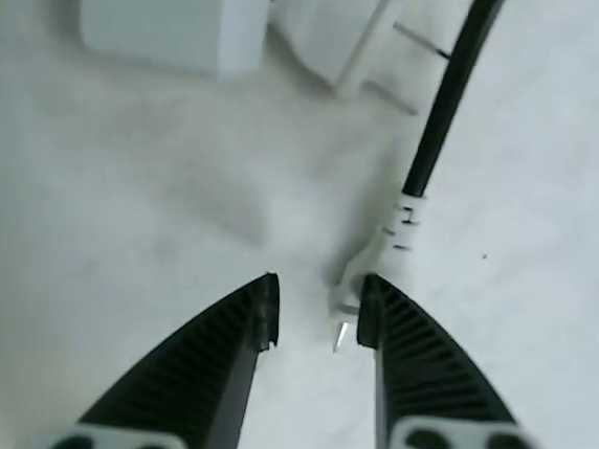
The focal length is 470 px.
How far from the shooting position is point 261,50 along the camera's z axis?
104 mm

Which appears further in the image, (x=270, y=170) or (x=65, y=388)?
(x=65, y=388)

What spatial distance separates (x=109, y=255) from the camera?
0.13m

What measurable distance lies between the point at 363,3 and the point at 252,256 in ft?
0.22

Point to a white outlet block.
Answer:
(170, 25)

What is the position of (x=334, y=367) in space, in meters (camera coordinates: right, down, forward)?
(0.011, 0.043, 0.141)

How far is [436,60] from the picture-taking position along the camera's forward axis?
4.07 inches

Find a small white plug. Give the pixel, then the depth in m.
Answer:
(393,244), 0.121 m

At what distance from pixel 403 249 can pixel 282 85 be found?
0.05m

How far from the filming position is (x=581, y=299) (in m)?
0.13

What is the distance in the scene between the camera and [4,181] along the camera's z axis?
0.394ft

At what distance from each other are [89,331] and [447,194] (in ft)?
0.35

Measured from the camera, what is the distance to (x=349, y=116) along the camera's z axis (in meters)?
0.11

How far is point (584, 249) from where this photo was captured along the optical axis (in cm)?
12.1

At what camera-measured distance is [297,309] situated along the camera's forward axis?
13.3cm

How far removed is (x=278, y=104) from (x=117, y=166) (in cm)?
4.3

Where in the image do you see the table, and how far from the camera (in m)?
[124,211], 0.122 m

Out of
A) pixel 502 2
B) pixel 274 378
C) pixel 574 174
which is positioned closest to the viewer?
pixel 502 2

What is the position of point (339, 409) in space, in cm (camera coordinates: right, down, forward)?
(1.3, 5.9, 14.9)

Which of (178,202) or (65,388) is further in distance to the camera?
(65,388)
